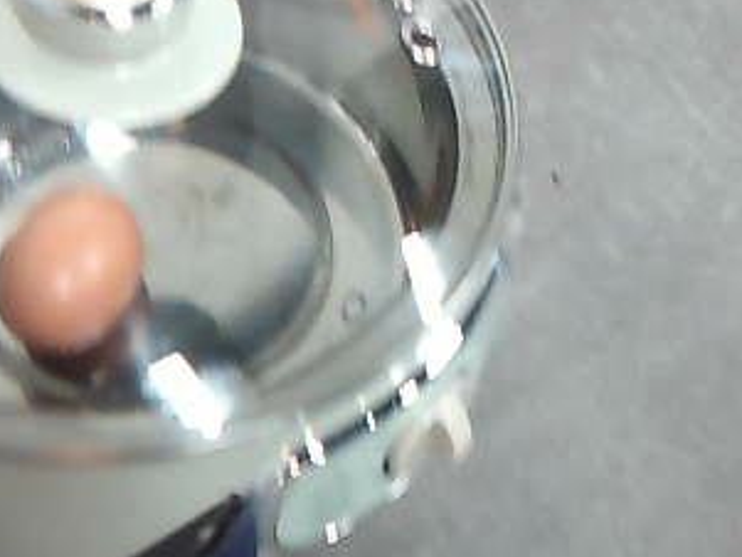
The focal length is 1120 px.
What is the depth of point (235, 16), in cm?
31.4
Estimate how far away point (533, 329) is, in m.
0.478
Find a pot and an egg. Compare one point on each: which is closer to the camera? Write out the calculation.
Pot: at (6, 6), depth ≈ 29.7 cm
Egg: at (65, 277), depth ≈ 34.7 cm
Depths: 29.7 < 34.7
Answer: pot
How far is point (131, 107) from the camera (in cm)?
29.4
